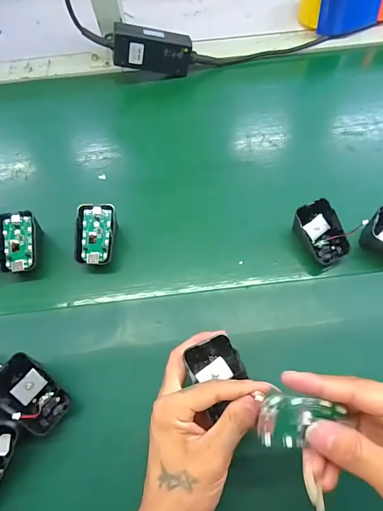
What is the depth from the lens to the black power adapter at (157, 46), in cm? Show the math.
Edges: (113, 42), (191, 59)
Physical size parallel to the image plane ≈ 12.1 cm
Size in pixels = √((191 − 113)² + (59 − 42)²) = 80 px
Focal length ≈ 340 px
Depth = focal length × physical size ÷ size in pixels = 340 × 12.1 ÷ 80 = 51.4 cm
